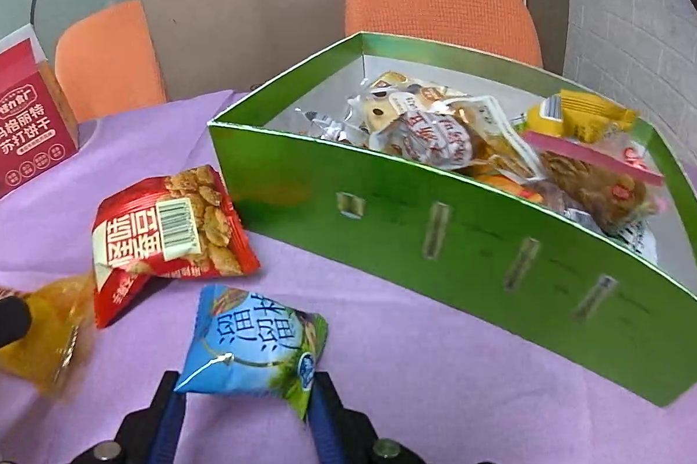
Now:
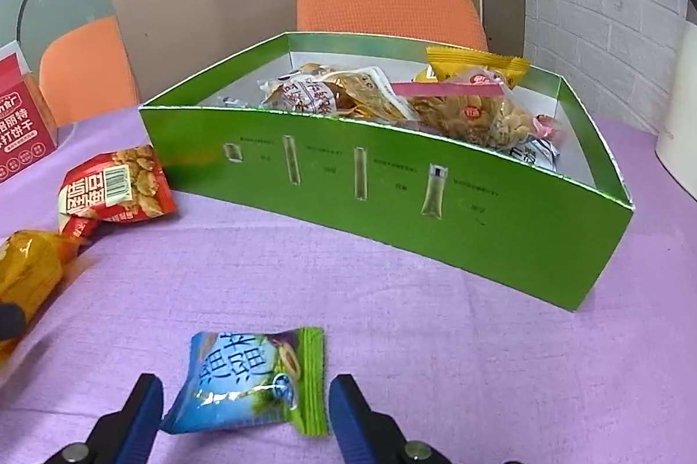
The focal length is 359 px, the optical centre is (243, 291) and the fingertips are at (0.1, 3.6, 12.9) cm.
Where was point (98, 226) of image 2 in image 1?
[150, 281]
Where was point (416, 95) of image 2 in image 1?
[553, 150]
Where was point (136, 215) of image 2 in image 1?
[205, 272]
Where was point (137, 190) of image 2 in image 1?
[207, 239]
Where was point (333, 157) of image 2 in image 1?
[492, 240]
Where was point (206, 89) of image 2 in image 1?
[280, 101]
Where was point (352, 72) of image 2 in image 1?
[467, 101]
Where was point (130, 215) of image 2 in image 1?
[196, 272]
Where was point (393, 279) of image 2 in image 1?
[524, 383]
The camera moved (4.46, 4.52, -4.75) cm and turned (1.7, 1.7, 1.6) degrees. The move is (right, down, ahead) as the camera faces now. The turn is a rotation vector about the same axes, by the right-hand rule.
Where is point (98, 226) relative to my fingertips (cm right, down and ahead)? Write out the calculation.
Same point in image 1: (150, 281)
Lens distortion: small
Without the rotation = (150, 281) rotated by (-1.7, -1.7, -1.6) degrees = (138, 294)
Shift in y = 294 - 226 = 68 px
Pixels from centre = 294 - 291 = 3 px
Depth = (focal length * move down - pixels from centre * move ahead) / shift = (359 * 4.52 - 3 * (-4.75)) / 68 = (1622.68 - (-14.25)) / 68 = 1636.93 / 68 = 24.1 cm
Right of the camera: about -10.5 cm
Down from the camera: about -4.7 cm
Offset = (right, down, depth) - fingertips = (-10.5, -4.7, 24.1) - (0.1, 3.6, 12.9) = (-10.6, -8.3, 11.2) cm
Between the fingers? no
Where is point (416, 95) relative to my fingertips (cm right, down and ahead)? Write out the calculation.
Same point in image 1: (553, 150)
Lens distortion: too large to triangulate
Depth by eye: about 16.6 cm
Right of the camera: about 9.9 cm
Down from the camera: about -11.3 cm
Offset = (right, down, depth) - fingertips = (9.9, -11.3, 16.6) - (0.1, 3.6, 12.9) = (9.8, -14.9, 3.7) cm
Between the fingers? no
